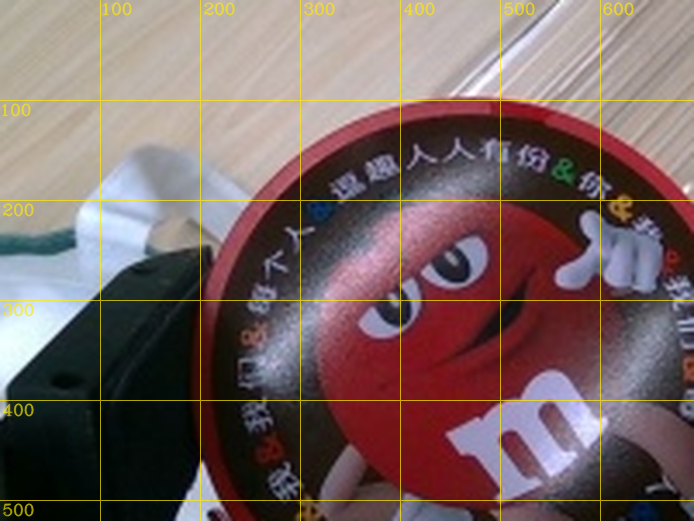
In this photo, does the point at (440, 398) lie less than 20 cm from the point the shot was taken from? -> yes
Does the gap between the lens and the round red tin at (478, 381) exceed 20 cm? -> no
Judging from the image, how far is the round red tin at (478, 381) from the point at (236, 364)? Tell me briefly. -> 2.9 cm
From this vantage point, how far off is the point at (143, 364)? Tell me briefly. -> 7.9 cm from the camera.
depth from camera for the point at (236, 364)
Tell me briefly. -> 9.0 cm from the camera.
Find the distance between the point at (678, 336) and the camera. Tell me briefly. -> About 8.5 cm.
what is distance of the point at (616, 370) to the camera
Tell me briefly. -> About 8.4 cm from the camera.
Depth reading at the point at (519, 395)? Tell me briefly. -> 8.5 cm, roughly.
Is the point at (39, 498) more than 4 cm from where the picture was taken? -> yes
